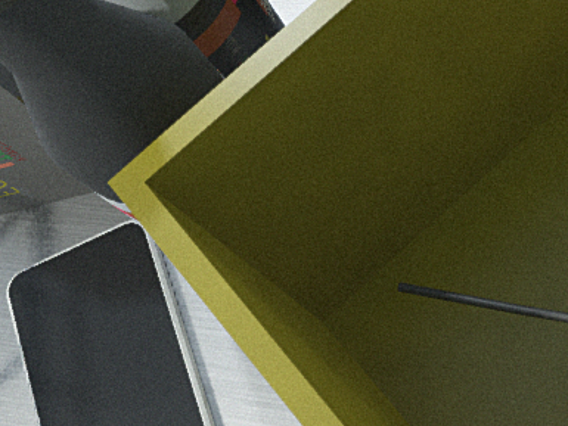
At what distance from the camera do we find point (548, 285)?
0.44 metres

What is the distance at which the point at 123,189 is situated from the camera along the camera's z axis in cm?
32.3

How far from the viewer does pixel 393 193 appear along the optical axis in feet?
1.39

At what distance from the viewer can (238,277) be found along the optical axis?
1.099 ft

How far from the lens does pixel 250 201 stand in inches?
14.35

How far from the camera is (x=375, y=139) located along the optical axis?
38.6 centimetres
